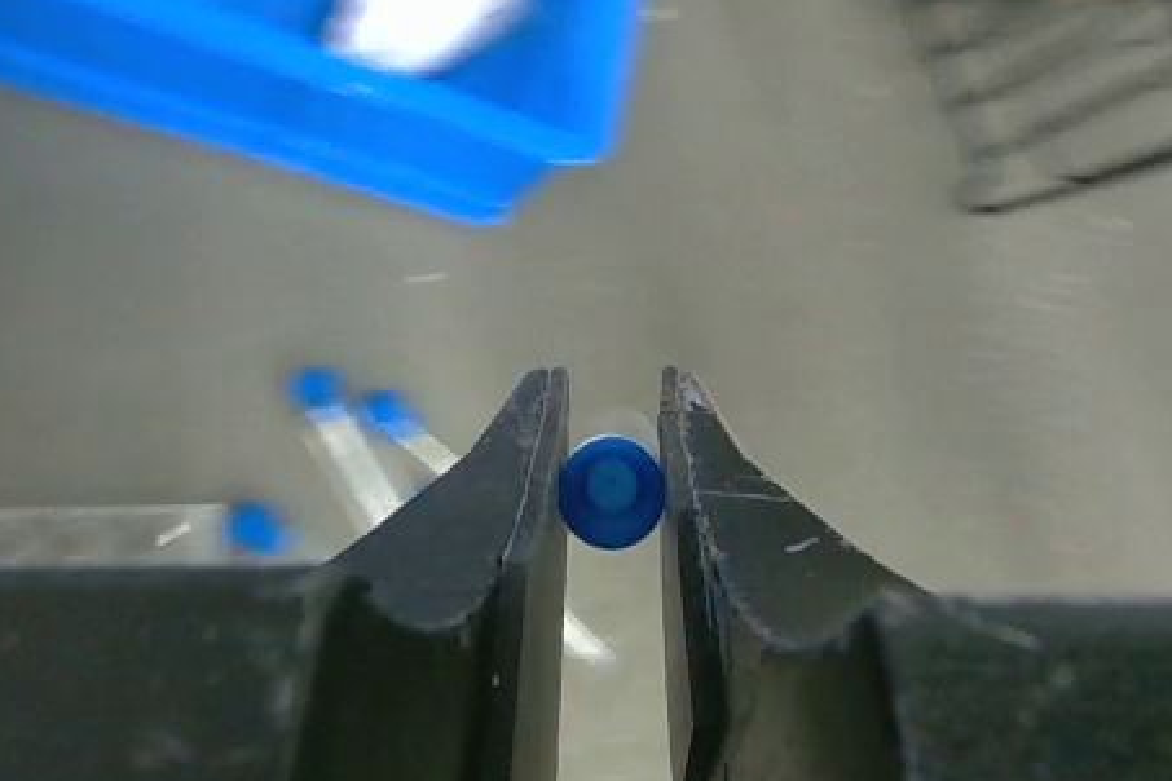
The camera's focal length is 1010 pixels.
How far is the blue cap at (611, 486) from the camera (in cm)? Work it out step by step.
Actual span ≈ 1.3 cm
Edges: (611, 435), (611, 549)
Span in the image = 549 − 435 = 114 px
Depth = focal length × actual span / span in the image = 1010 × 1.3 / 114 = 11.5 cm
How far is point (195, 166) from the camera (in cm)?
33.6
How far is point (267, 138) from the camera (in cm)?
33.1
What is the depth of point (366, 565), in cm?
7.9
